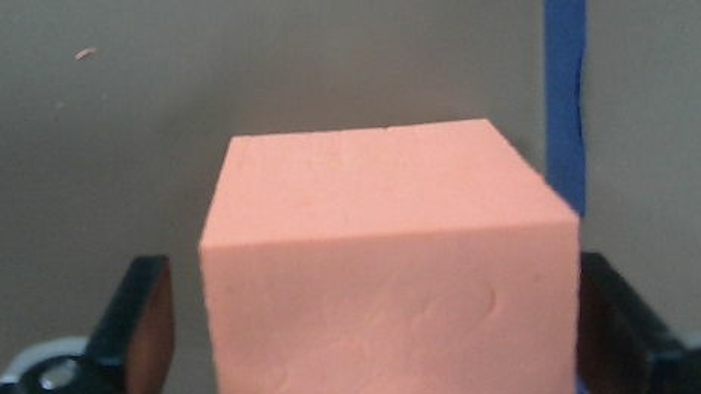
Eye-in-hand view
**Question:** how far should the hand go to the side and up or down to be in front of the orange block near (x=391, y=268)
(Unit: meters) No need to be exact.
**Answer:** right 0.00 m and up 0.02 m

